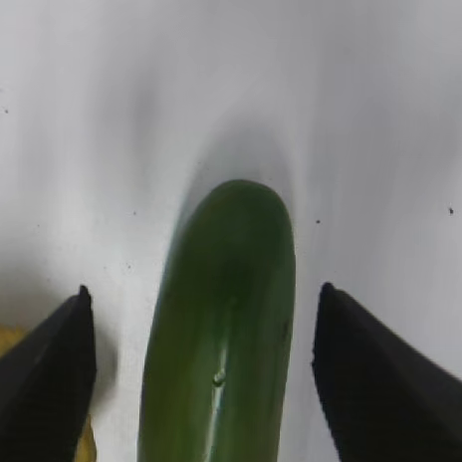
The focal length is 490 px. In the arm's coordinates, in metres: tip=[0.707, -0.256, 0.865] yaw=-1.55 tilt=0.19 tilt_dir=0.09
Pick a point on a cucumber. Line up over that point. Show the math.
Cucumber: pixel (221, 338)
Where the gripper would land: (204, 296)
Error right in the picture ≈ 0.005 m
Error up in the picture ≈ -0.010 m
Picture right, in the arm's axes = (cos(yaw), sin(yaw)) = (cos(-1.55), sin(-1.55)) = (0.021, -1.000)
Picture up, in the arm's axes = (-sin(yaw), cos(yaw)) = (1.000, 0.021)
Move = error right * picture right + error up * picture up = 0.005 * (0.021, -1.000) + (-0.010) * (1.000, 0.021) = (-0.010, -0.005) m
Goal = tip + move = (0.707, -0.256) + (-0.010, -0.005) = (0.697, -0.261) m
Distance to move = sqrt((-0.010)^2 + (-0.005)^2) = 0.011 m
Lined up before the move (within 0.02 m)? 0.011 < 0.02, so yes
